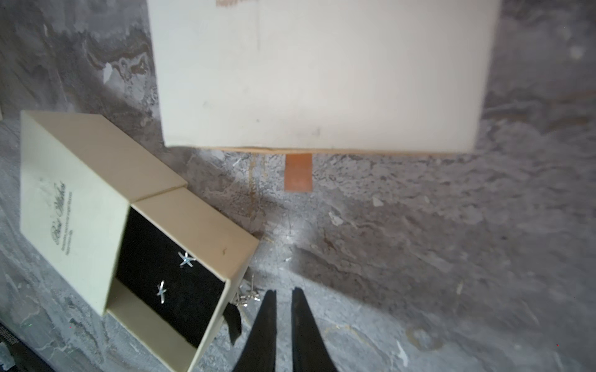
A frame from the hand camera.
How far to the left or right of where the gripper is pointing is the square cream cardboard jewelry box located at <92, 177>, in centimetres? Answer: left: 9.1 cm
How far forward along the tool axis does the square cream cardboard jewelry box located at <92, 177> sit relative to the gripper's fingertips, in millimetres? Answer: around 25 mm
